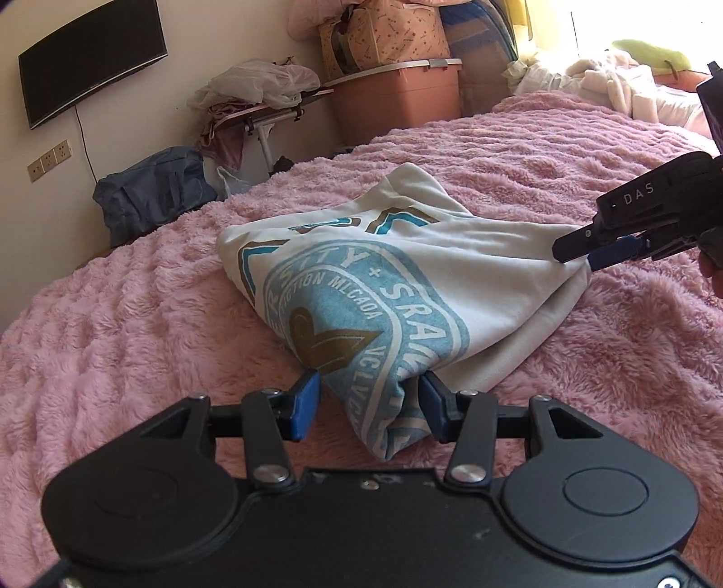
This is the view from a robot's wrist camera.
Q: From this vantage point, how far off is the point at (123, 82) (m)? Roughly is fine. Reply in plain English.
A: The z-distance from the camera to the point at (123, 82) is 1.00 m.
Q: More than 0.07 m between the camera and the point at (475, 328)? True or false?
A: True
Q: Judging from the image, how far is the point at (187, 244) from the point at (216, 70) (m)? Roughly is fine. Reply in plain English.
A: The point at (216, 70) lies at a distance from the point at (187, 244) of about 1.36 m.
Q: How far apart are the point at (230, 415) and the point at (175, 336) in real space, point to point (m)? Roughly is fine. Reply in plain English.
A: The point at (175, 336) lies at a distance from the point at (230, 415) of about 0.22 m.
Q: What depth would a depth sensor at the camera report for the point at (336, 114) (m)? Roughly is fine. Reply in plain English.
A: The point at (336, 114) appears at a camera distance of 1.57 m.
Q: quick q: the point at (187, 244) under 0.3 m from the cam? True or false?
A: False
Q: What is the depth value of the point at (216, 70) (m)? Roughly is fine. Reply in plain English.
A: The point at (216, 70) is at a depth of 1.23 m.
